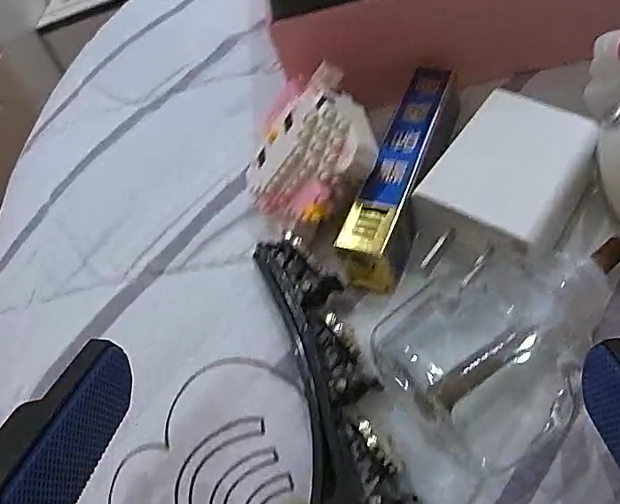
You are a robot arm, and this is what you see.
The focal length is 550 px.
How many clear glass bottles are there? There is one clear glass bottle.
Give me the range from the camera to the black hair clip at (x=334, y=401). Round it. ~13 centimetres
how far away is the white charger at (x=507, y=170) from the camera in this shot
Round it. ~14 centimetres
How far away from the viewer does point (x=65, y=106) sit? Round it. ~25 centimetres
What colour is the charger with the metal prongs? White
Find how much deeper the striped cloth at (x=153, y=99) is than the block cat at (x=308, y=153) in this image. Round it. ~8 centimetres
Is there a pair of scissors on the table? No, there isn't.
